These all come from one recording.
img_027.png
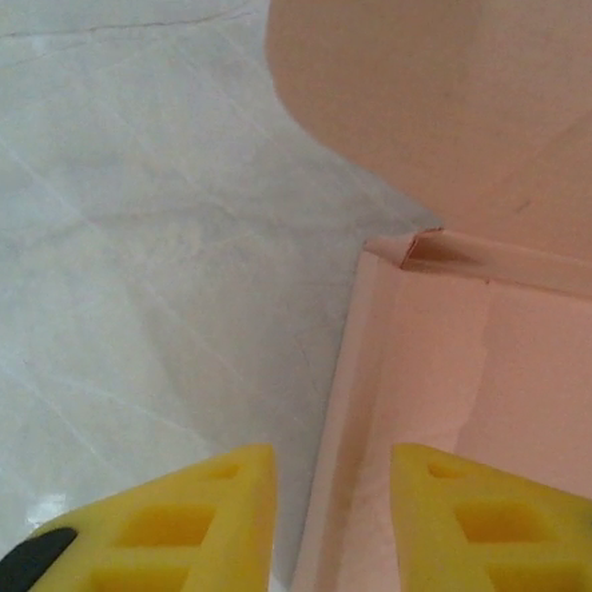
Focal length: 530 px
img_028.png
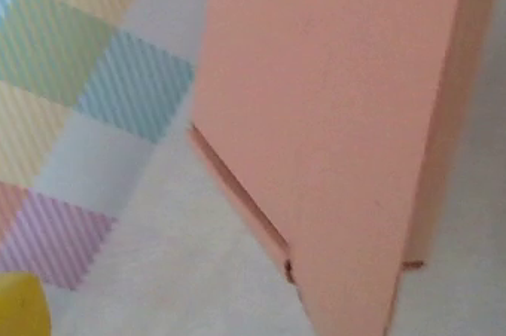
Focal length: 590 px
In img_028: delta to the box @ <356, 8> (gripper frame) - right: 7 millimeters / up: 33 millimeters / forward: 47 millimeters
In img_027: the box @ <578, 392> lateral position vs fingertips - right: 71 millimeters
